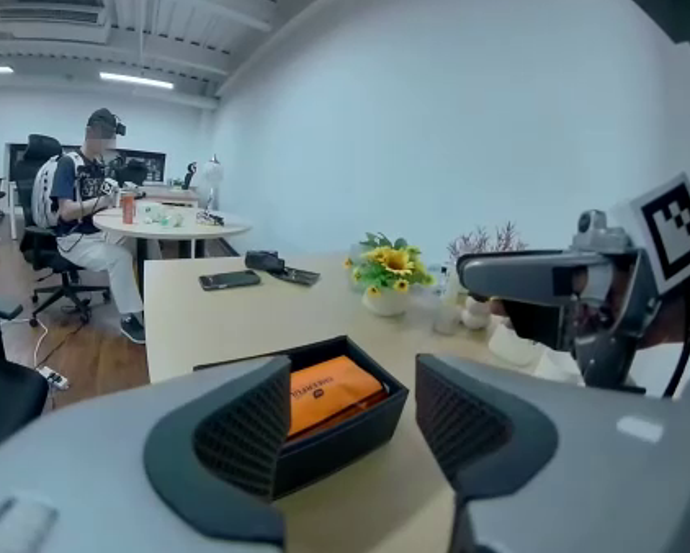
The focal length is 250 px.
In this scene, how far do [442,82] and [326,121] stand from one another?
93.4 cm

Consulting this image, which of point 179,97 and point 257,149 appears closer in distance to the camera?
point 257,149

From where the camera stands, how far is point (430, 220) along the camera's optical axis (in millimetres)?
1174

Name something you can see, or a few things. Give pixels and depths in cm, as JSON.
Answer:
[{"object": "orange pack", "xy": [327, 391], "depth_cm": 26.2}]

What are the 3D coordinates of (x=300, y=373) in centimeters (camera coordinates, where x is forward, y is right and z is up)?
(28.3, -5.2, -11.5)

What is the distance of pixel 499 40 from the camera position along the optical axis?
0.701 meters

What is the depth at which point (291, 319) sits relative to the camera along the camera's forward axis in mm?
557

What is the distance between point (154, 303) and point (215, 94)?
524.8 centimetres

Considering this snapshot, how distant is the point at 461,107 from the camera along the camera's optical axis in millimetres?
933

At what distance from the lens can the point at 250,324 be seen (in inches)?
19.88

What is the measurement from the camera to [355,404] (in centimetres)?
26.3

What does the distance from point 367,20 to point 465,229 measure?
64.05 inches

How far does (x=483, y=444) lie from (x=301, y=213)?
2.026 m

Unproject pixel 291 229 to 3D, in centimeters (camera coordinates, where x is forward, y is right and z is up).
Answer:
(209.1, -46.5, 40.0)

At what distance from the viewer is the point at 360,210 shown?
4.926 feet

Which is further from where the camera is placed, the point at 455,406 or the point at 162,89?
the point at 162,89

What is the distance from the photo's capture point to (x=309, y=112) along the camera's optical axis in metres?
1.741

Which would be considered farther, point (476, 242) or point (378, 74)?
point (378, 74)
